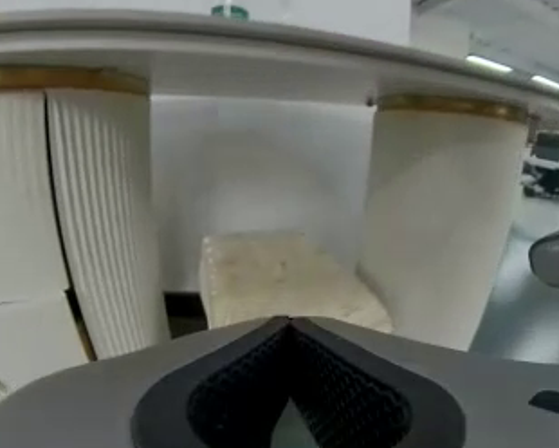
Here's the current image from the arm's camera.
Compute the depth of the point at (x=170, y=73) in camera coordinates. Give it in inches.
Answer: 10.6
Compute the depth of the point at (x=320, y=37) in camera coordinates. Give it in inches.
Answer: 7.3
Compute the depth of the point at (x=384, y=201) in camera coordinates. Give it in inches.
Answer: 17.4
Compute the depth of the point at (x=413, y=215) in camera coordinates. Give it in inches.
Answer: 15.8
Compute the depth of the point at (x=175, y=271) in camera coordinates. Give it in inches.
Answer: 32.2
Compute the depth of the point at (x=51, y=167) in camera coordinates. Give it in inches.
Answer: 8.7
